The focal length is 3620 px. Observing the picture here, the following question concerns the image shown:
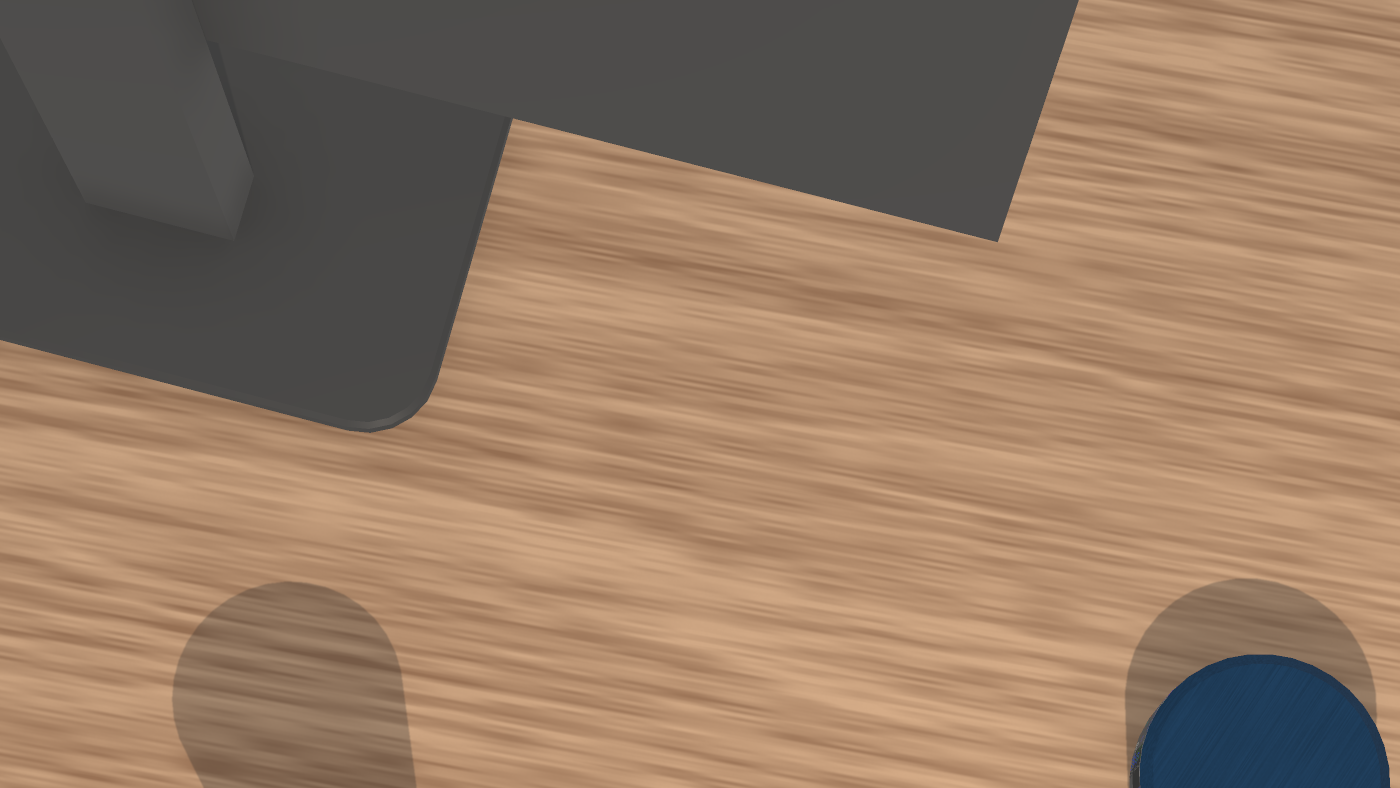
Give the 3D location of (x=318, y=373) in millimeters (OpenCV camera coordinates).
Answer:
(-134, -7, 1275)

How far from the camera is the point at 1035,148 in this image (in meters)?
1.309

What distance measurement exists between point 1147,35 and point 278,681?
15.40 inches

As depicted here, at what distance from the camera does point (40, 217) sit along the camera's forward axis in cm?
128.8

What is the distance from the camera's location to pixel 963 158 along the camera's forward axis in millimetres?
1073

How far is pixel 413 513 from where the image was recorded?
1.274 metres

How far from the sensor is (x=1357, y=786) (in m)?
1.220

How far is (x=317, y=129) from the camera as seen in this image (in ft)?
4.255

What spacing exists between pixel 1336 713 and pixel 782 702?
0.623 feet

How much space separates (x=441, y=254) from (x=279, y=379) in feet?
0.238

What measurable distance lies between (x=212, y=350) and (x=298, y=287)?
3.8 centimetres

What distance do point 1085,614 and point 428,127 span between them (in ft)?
0.955

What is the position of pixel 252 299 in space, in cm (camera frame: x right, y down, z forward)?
(-15.8, -3.3, 128.1)

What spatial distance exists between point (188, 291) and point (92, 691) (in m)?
0.145

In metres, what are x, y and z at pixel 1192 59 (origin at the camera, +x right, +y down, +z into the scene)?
(0.179, -0.122, 1.318)

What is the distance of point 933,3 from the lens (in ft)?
3.141

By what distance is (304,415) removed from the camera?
1274 mm

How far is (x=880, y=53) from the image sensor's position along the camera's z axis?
1.005 meters
